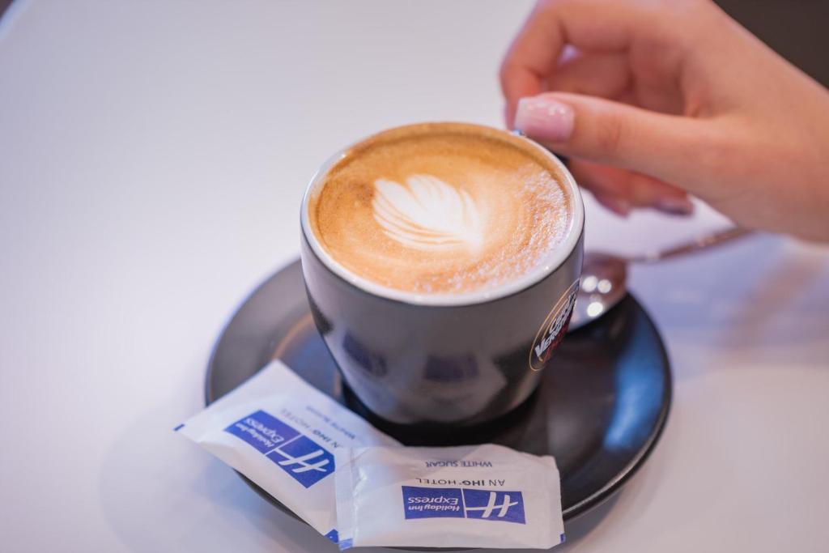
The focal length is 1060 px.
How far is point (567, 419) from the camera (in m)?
0.360
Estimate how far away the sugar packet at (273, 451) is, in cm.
33.1
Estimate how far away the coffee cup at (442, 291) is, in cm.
32.5
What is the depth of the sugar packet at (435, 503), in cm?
31.3
